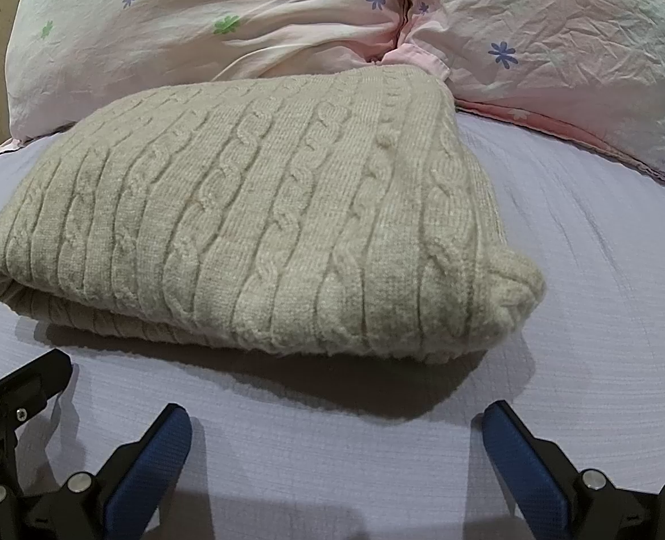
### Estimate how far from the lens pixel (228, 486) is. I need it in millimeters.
roughly 96 mm

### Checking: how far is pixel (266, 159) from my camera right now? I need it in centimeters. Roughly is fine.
roughly 12 cm

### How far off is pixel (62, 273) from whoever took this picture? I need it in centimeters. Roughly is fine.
roughly 10 cm

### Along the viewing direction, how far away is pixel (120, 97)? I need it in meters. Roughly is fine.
roughly 0.28 m

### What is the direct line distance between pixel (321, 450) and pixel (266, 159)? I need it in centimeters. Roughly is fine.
roughly 10 cm

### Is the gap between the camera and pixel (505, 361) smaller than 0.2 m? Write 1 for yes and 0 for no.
1

